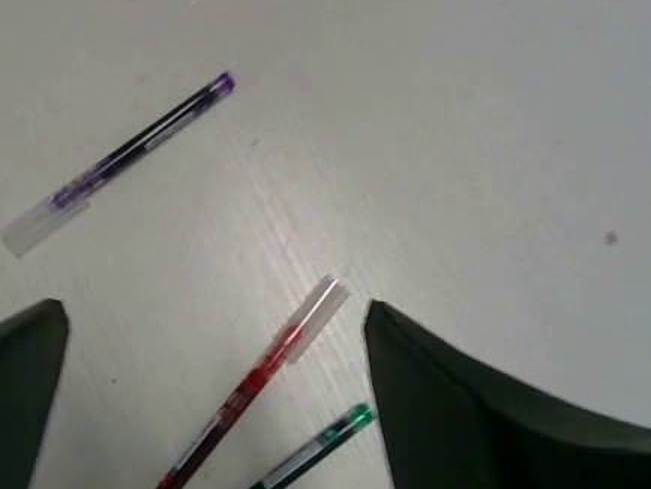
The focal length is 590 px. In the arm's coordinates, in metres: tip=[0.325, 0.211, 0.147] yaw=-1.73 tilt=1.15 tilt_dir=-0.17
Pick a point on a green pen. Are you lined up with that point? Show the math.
Green pen: at (270, 483)
Where the gripper would land if lowered vertically: (223, 358)
Gap right in the image: about 0.022 m
Gap up in the image: about -0.055 m
Image right, in the arm's axes = (cos(yaw), sin(yaw)) = (cos(-1.73), sin(-1.73)) = (-0.159, -0.987)
Image up, in the arm's axes = (-sin(yaw), cos(yaw)) = (0.987, -0.159)
Move = gap right * image right + gap up * image up = 0.022 * (-0.159, -0.987) + (-0.055) * (0.987, -0.159) = (-0.058, -0.013) m
New position = tip + move = (0.325, 0.211) + (-0.058, -0.013) = (0.267, 0.198) m
Distance to move = sqrt((-0.058)^2 + (-0.013)^2) = 0.059 m
Lined up (within 0.02 m)? 0.059 >= 0.02, so no
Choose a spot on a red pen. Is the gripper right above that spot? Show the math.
Red pen: at (237, 407)
Where the gripper would land if lowered vertically: (223, 358)
Gap right in the image: about 0.008 m
Gap up in the image: about -0.022 m
Image right, in the arm's axes = (cos(yaw), sin(yaw)) = (cos(-1.73), sin(-1.73)) = (-0.159, -0.987)
Image up, in the arm's axes = (-sin(yaw), cos(yaw)) = (0.987, -0.159)
Move = gap right * image right + gap up * image up = 0.008 * (-0.159, -0.987) + (-0.022) * (0.987, -0.159) = (-0.023, -0.004) m
New position = tip + move = (0.325, 0.211) + (-0.023, -0.004) = (0.302, 0.207) m
Distance to move = sqrt((-0.023)^2 + (-0.004)^2) = 0.023 m
Lined up (within 0.02 m)? 0.023 >= 0.02, so no
